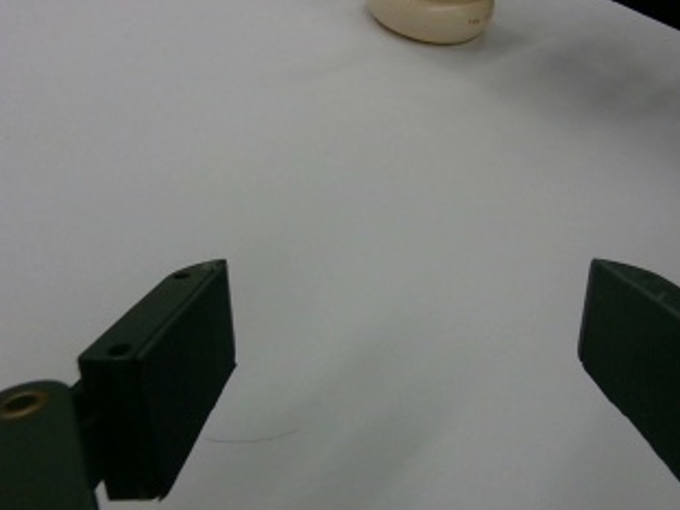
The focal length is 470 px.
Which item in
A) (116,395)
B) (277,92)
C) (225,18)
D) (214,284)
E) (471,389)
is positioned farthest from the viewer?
(225,18)

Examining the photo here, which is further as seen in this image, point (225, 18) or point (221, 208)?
point (225, 18)

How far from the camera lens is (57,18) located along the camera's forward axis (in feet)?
1.056

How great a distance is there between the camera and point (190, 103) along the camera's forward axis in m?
0.282

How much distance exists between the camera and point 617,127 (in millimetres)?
323

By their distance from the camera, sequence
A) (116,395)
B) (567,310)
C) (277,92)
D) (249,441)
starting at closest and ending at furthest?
1. (116,395)
2. (249,441)
3. (567,310)
4. (277,92)

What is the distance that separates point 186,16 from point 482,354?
0.310m

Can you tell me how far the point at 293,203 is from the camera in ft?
0.788

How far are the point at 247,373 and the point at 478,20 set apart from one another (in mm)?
308

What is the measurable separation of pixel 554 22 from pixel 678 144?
17.5cm

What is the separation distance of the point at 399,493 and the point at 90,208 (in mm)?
181

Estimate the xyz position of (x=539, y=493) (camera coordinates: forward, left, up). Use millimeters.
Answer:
(165, -72, -86)

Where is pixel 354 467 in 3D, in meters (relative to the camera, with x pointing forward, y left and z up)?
(0.164, -0.005, -0.074)

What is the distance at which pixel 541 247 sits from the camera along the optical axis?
0.791 feet

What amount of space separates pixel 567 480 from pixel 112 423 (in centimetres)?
16.3

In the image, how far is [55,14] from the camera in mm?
326

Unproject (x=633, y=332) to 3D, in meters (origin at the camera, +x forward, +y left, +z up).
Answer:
(0.085, -0.055, -0.014)

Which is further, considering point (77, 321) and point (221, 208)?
point (221, 208)

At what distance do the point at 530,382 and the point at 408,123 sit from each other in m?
0.175

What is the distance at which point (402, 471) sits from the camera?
165 millimetres

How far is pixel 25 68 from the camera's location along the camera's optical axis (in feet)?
0.932

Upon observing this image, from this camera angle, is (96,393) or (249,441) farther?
(249,441)

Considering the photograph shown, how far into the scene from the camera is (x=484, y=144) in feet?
0.954
